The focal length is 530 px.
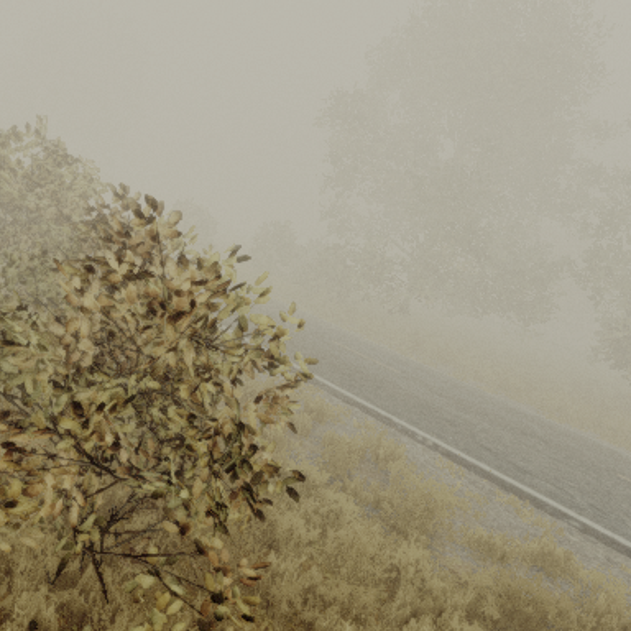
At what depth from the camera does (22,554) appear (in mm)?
3479

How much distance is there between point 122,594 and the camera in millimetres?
3819

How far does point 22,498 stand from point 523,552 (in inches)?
245

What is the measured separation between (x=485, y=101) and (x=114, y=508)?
25575 millimetres

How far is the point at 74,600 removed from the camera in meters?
3.76

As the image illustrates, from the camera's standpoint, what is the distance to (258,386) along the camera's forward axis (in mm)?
8733

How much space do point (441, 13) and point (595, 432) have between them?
64.7ft

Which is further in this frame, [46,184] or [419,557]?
[46,184]

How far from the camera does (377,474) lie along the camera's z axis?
8.10m

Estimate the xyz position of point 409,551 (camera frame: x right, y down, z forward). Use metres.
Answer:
(0.89, 2.30, 5.49)

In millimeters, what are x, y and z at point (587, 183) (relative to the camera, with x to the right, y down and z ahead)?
(13733, -6908, 28079)

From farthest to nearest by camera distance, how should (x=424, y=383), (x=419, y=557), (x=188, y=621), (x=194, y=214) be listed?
1. (x=194, y=214)
2. (x=424, y=383)
3. (x=419, y=557)
4. (x=188, y=621)

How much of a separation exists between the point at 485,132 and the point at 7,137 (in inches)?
989

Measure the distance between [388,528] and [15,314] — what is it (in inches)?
194

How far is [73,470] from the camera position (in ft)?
10.5

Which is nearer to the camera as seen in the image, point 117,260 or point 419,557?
point 117,260

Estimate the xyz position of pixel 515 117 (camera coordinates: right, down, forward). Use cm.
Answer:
(919, -936, 2509)

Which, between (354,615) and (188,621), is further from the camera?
(354,615)

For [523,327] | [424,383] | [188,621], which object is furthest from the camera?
[523,327]

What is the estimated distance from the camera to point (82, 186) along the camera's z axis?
9220mm
